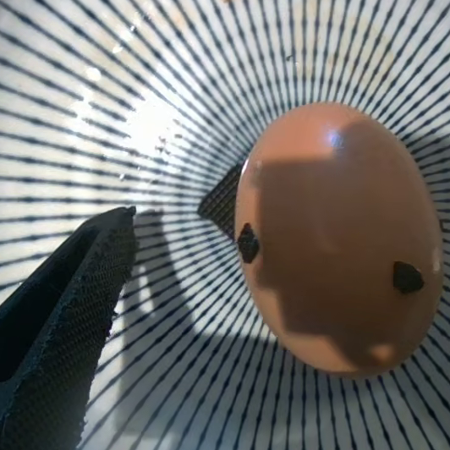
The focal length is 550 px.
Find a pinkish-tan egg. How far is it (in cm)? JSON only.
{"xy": [332, 170], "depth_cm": 10.2}
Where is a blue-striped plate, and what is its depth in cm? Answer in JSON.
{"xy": [3, 85], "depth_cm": 12.2}
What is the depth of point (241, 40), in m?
0.131
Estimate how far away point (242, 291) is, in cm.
14.3
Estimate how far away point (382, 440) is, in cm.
14.6
